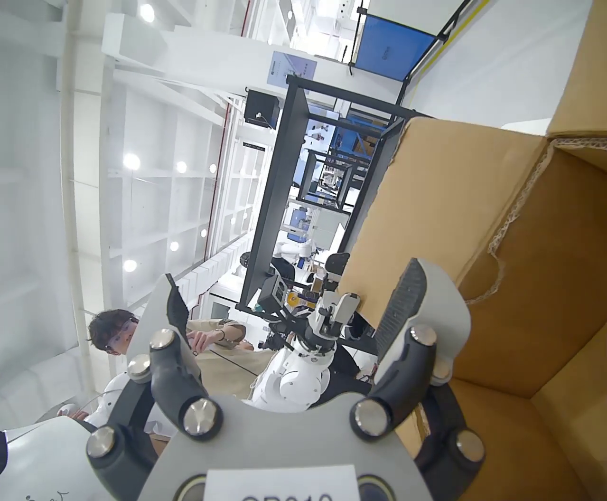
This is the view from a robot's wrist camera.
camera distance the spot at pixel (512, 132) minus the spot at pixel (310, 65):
-273.8 centimeters
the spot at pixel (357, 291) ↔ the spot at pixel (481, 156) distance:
19.1 centimeters
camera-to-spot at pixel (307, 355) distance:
38.1 centimeters
